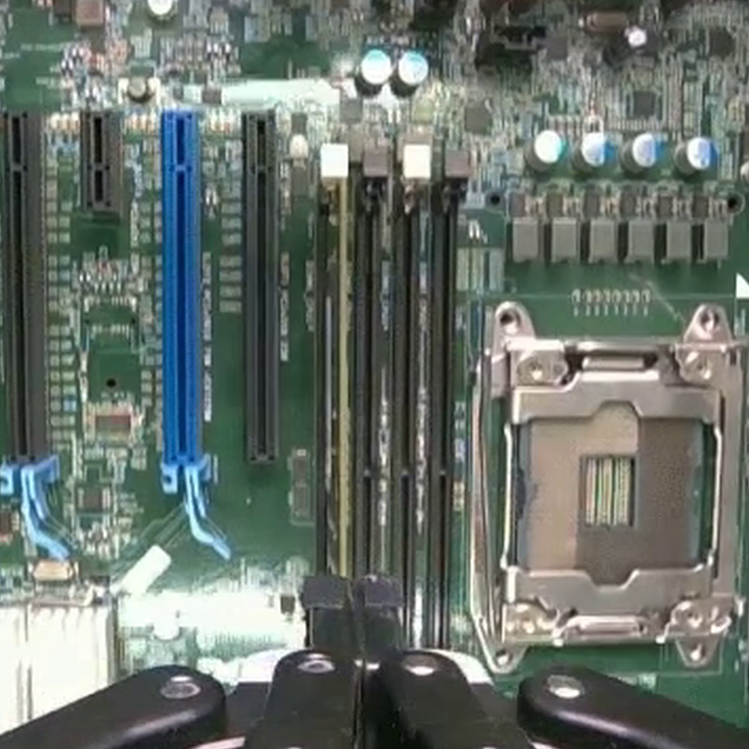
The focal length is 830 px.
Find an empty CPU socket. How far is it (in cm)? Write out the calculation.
Pixel: (610, 477)
Opposite edges: (603, 642), (610, 340)
Size in the image = √((610 - 603)² + (642 - 340)²) = 302 px
Actual size ≈ 8.4 cm
Distance = focal length · actual size / size in the image = 830 · 8.4 / 302 = 23.1 cm
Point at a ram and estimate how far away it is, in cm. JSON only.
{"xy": [336, 363], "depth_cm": 22.4}
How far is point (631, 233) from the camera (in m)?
0.221
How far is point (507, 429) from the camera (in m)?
0.225
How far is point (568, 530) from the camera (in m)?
0.229
